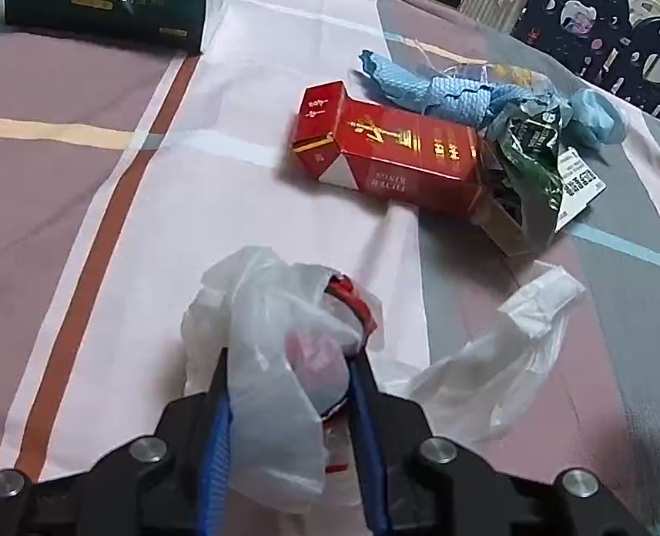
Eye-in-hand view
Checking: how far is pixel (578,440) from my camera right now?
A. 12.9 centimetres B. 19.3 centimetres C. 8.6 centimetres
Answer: B. 19.3 centimetres
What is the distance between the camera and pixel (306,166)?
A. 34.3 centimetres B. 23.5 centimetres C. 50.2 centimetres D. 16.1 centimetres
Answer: B. 23.5 centimetres
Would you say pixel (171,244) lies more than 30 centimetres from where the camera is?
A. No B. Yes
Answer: A. No
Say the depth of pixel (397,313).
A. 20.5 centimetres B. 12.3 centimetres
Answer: A. 20.5 centimetres
